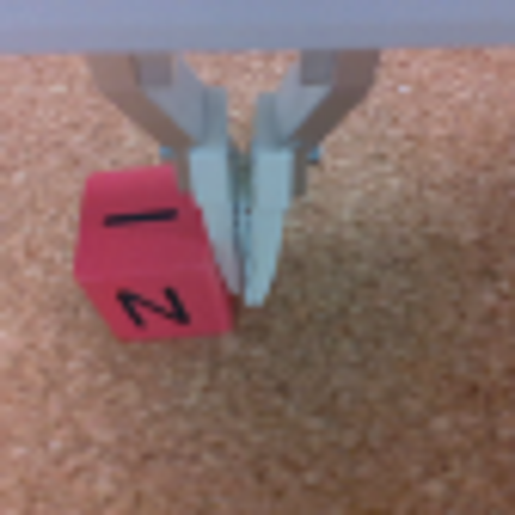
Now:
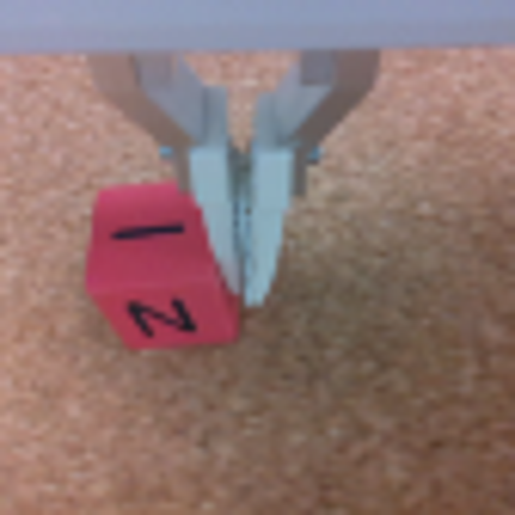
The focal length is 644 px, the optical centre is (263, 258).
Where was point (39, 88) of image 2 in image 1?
out of view
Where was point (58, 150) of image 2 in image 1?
out of view
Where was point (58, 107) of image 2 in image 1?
out of view
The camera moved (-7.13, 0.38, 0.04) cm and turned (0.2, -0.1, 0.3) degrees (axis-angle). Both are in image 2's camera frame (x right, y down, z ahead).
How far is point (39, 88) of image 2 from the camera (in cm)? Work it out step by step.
In image 1: out of view, so can't triangulate
Depth ≈ 26.2 cm
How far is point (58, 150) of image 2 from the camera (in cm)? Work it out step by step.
In image 1: out of view, so can't triangulate
Depth ≈ 24.3 cm
